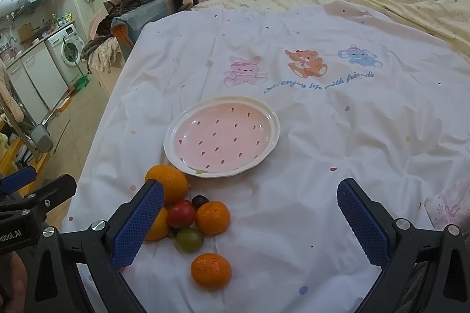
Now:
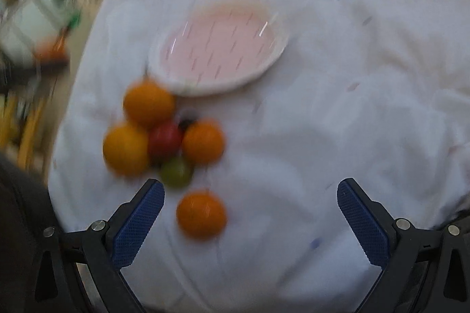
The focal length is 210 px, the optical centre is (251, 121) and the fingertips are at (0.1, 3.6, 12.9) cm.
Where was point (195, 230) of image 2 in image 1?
[205, 281]
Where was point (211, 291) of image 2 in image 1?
out of view
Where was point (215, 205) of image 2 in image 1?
[222, 263]
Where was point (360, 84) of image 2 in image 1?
[338, 167]
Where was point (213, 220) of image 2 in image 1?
[220, 274]
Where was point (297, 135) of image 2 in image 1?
[287, 211]
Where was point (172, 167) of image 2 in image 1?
[186, 234]
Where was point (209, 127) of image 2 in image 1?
[217, 203]
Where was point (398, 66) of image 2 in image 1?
[373, 145]
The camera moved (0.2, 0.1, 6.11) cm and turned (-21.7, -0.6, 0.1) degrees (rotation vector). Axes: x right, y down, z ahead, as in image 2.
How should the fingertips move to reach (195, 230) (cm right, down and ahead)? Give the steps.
Match in image 1: (205, 281)
Lens distortion: too large to triangulate
Depth by eye ≈ 14.7 cm
Right of the camera ≈ -4.4 cm
Down from the camera ≈ 8.7 cm
From the fingertips = (right, down, depth) − fingertips = (-4.4, 8.7, 14.7) − (0.1, 3.6, 12.9) = (-4.5, 5.1, 1.8) cm
Between the fingers? no
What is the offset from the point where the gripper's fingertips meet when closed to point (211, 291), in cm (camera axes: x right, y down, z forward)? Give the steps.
Match in image 1: out of view, so can't triangulate
Depth by eye ≈ 14.0 cm
Right of the camera ≈ -3.6 cm
Down from the camera ≈ 15.2 cm
From the fingertips = (right, down, depth) − fingertips = (-3.6, 15.2, 14.0) − (0.1, 3.6, 12.9) = (-3.7, 11.6, 1.1) cm
Between the fingers? no
